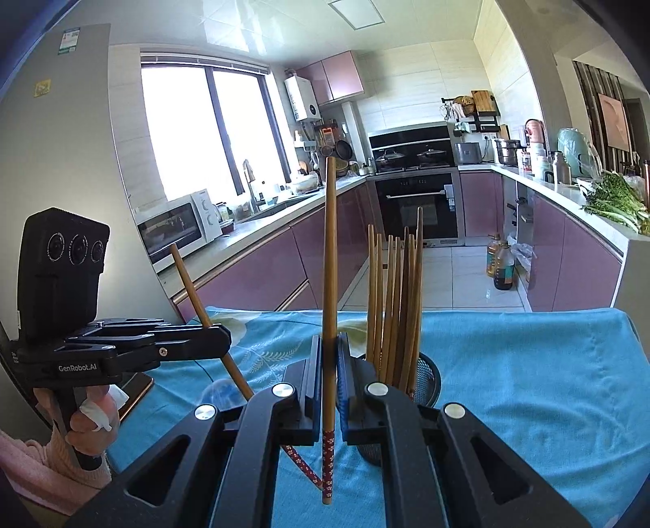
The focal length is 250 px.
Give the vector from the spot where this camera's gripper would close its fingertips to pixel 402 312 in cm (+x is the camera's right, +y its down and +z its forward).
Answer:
(6.4, -0.9, 7.6)

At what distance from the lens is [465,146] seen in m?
1.822

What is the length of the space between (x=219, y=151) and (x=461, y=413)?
2047mm

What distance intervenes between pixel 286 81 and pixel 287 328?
105.60 inches

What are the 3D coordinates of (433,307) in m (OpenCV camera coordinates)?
(0.714, 0.177, 1.551)

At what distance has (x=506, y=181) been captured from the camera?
139.9cm

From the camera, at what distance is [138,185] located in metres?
0.927

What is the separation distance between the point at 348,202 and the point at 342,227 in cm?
30.0

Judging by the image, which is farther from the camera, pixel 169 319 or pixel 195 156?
pixel 195 156

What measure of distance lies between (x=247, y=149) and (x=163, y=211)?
138.5cm

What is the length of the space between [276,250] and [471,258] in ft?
5.723

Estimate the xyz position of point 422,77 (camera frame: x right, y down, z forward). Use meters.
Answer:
(1.065, -2.247, 1.908)

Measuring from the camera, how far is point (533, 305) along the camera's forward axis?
1034mm

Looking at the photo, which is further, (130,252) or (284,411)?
(130,252)

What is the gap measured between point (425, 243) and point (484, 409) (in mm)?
2379

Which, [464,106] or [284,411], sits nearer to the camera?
[284,411]

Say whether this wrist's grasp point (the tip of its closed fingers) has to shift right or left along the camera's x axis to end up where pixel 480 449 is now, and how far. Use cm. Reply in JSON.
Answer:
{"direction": "right", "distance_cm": 4.4}

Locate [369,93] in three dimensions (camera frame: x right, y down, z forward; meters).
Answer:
(0.493, -2.158, 2.241)

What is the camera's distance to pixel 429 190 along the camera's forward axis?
208.8 centimetres

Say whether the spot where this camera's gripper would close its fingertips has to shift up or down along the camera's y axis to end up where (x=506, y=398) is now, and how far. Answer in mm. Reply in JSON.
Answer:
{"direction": "down", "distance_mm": 98}

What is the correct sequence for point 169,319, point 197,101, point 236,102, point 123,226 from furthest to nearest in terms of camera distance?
point 236,102 → point 197,101 → point 169,319 → point 123,226

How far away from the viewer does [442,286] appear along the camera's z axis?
173.1 centimetres

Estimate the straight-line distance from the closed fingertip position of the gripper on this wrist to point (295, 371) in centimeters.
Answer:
3.9

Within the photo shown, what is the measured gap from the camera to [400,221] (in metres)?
2.379

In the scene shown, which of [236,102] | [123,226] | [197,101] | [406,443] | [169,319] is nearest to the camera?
[406,443]

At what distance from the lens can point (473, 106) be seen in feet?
5.913

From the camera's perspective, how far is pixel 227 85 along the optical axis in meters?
1.560
